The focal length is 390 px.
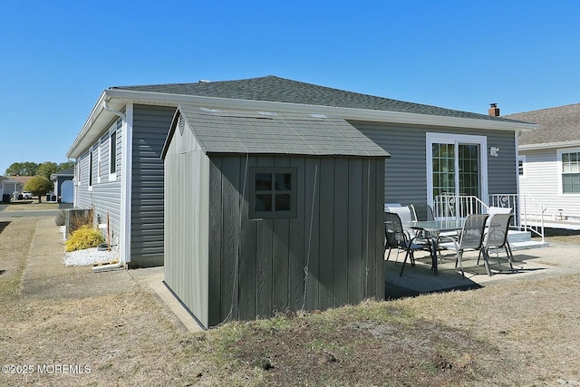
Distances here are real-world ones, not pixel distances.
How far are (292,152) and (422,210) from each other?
18.3 ft

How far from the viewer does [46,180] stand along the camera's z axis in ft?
149

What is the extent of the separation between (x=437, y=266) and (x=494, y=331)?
2.91m

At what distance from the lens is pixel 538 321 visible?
390 cm

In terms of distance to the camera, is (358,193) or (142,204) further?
(142,204)

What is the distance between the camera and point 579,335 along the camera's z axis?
11.5 ft

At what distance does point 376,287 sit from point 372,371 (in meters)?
1.75

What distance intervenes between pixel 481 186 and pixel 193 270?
876cm

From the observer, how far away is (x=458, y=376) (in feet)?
8.77

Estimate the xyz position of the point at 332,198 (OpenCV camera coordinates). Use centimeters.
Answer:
(46, 6, 422)

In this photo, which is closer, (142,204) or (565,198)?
(142,204)

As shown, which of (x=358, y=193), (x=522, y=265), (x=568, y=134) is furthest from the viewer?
(x=568, y=134)

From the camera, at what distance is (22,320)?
13.3 feet

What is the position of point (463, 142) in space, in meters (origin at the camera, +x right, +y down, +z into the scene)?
(4.47, -1.31, 10.07)

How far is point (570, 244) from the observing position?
933cm

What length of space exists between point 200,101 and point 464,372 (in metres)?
5.92

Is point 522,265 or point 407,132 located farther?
point 407,132

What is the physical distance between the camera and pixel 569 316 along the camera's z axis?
13.2 feet

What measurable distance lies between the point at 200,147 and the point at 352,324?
2216 mm

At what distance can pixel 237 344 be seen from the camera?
10.5 feet

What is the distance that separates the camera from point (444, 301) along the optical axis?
4.61 metres

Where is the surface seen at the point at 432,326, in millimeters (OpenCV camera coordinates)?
(1350, 1260, 3697)

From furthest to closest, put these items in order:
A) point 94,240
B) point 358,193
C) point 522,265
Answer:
point 94,240, point 522,265, point 358,193
